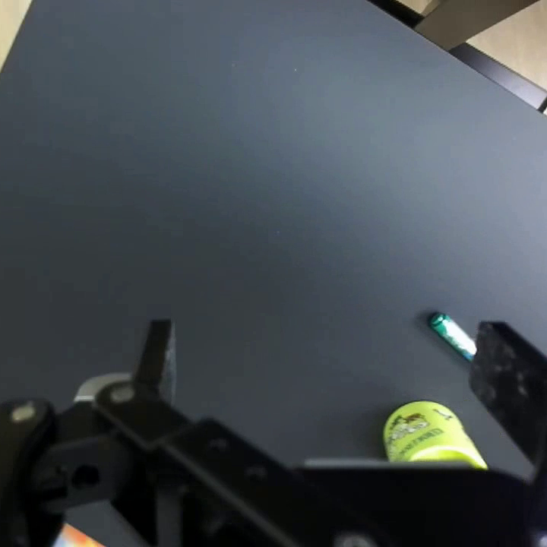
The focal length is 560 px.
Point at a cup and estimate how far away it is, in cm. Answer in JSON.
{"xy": [428, 433], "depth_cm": 54.8}
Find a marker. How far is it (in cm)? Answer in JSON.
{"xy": [453, 334], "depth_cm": 57.3}
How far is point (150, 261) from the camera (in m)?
0.62
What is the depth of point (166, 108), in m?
0.58
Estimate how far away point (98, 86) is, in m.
0.58
